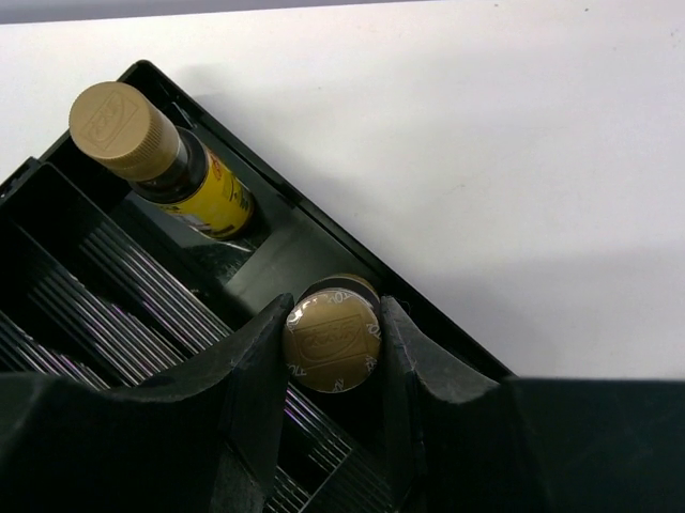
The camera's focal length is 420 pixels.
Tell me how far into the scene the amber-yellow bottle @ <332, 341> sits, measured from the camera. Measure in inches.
4.5 inches

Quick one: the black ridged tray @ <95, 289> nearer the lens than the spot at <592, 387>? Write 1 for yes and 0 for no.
0

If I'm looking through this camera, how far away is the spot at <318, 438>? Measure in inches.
10.6 inches

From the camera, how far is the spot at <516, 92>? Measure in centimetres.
31.5 centimetres

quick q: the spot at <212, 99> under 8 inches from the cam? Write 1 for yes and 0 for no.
0

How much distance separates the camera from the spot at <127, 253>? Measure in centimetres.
27.7 centimetres

